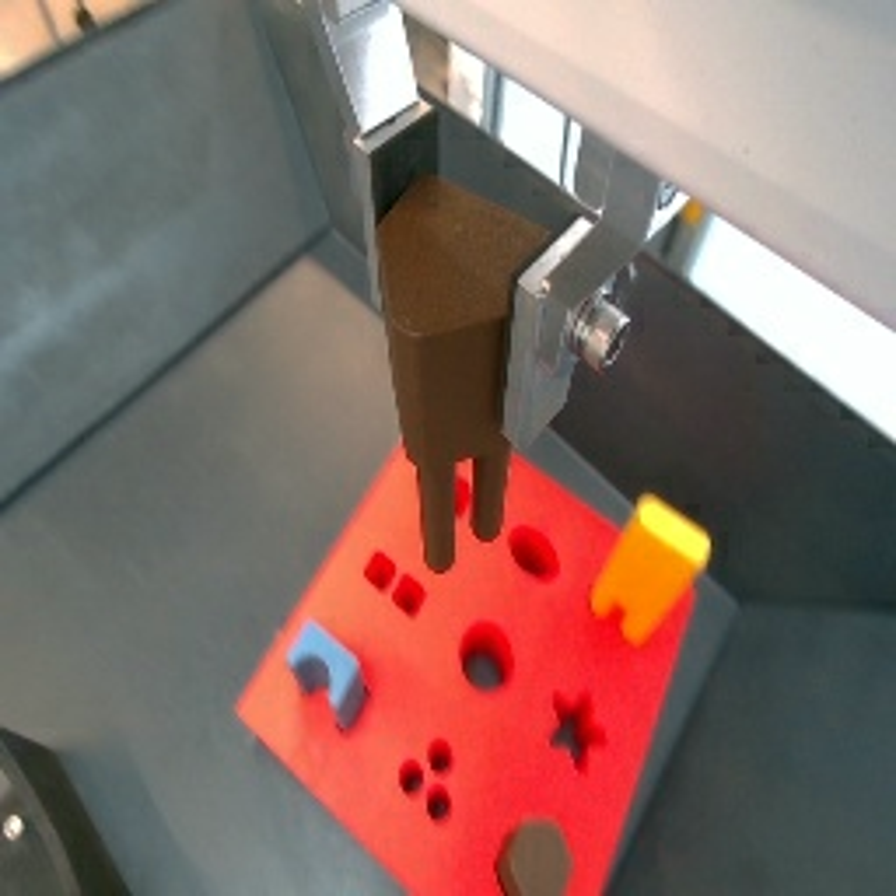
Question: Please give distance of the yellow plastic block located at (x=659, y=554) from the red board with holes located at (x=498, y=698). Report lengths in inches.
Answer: 5 in

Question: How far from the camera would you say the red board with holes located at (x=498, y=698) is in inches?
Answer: 14 in

